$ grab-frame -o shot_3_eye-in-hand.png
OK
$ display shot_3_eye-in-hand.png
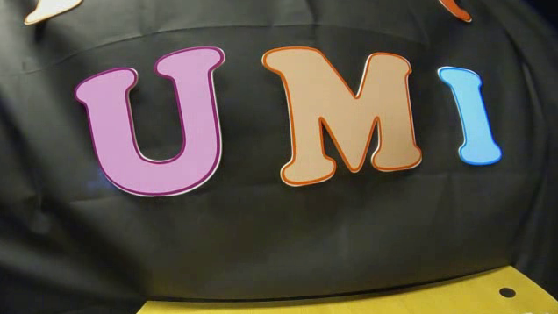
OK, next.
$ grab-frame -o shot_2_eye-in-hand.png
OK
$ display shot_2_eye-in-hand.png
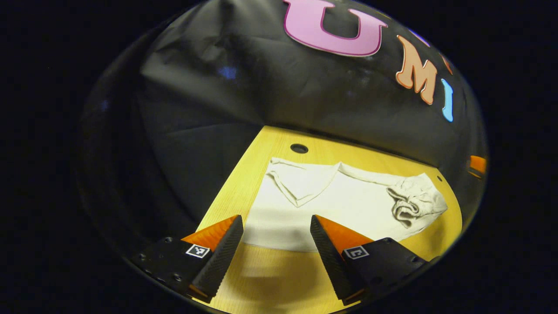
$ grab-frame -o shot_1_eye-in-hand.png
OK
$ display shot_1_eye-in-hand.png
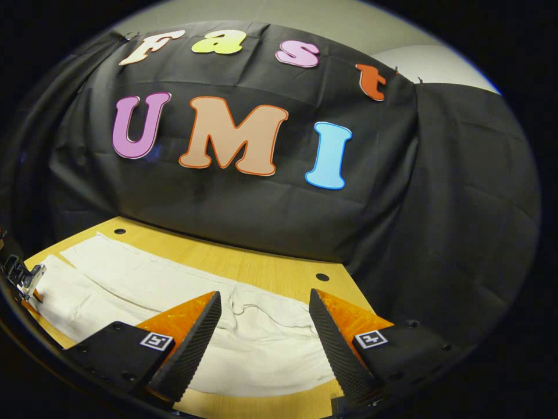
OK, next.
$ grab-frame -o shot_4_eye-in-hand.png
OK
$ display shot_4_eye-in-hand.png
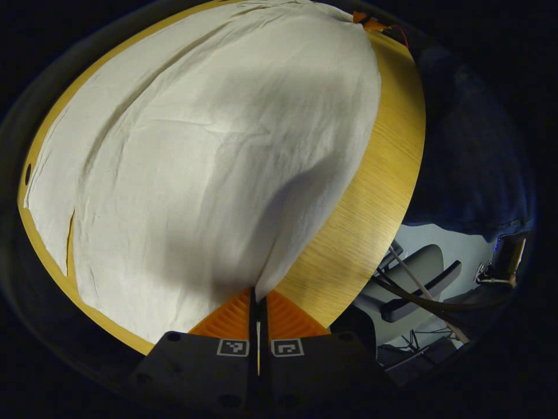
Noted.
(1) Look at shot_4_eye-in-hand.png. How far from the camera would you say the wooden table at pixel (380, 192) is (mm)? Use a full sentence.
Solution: The distance between the camera and the wooden table at pixel (380, 192) comes out to 125 mm.
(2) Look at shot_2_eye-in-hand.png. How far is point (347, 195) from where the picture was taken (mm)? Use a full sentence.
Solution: Relative to the camera, point (347, 195) sits at a depth of 260 mm.
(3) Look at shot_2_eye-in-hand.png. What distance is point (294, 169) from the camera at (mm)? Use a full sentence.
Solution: Measured from the camera, point (294, 169) is 317 mm away.
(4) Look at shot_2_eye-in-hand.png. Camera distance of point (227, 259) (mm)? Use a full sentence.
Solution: The camera sees point (227, 259) at a depth of 81 mm.
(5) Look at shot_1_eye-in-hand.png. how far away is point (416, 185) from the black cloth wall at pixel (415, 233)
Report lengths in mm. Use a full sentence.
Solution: As the crow flies, the black cloth wall at pixel (415, 233) to point (416, 185) is 246 mm.
